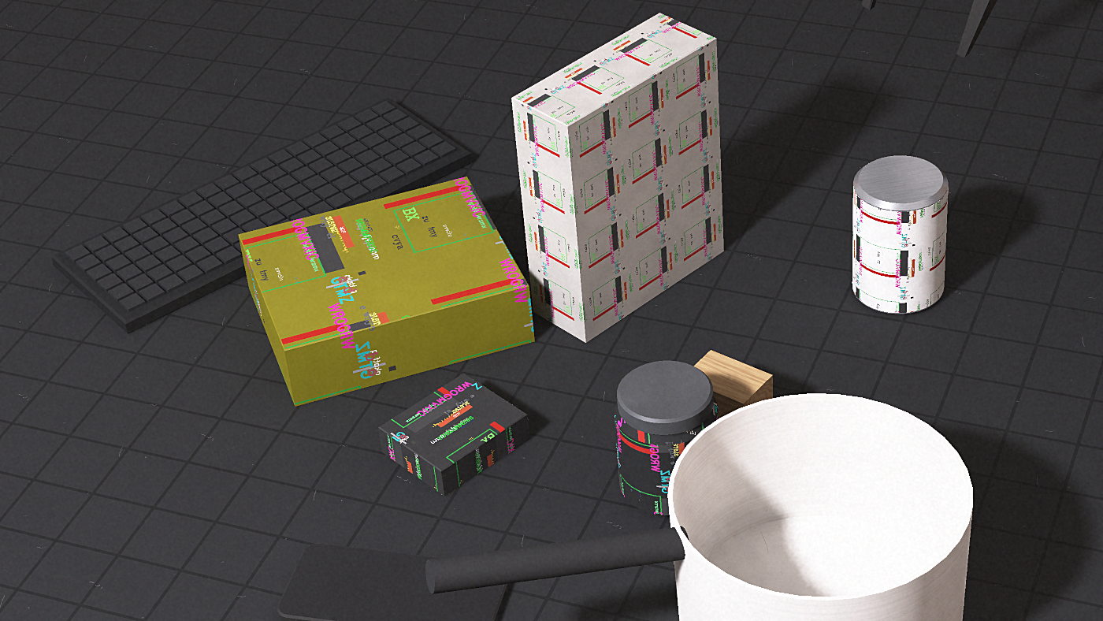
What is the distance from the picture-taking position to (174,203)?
6.441 feet

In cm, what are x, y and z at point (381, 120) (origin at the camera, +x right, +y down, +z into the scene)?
(-15.6, -17.4, 204.4)

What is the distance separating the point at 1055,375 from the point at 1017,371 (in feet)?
0.094

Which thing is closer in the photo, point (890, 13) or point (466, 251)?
point (466, 251)

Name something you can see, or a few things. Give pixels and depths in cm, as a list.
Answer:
- box (454, 433): 167.5 cm
- jar (659, 427): 157.0 cm

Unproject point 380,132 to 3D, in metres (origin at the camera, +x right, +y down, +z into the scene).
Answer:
(-0.156, -0.162, 2.028)

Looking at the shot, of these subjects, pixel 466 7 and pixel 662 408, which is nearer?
pixel 662 408

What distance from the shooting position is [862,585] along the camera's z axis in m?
1.549

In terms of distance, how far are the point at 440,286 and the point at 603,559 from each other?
1.331 ft

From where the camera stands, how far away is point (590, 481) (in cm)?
166.2

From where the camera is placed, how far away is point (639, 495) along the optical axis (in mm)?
1616

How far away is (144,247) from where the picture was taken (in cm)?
192.0

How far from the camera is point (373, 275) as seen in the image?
1788 millimetres

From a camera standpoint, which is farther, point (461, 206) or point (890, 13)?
point (890, 13)

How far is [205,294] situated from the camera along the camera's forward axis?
1.878 meters

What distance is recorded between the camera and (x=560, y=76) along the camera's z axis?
5.638 feet

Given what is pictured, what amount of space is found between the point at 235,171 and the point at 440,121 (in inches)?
7.86

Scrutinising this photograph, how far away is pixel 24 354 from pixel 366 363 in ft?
0.990
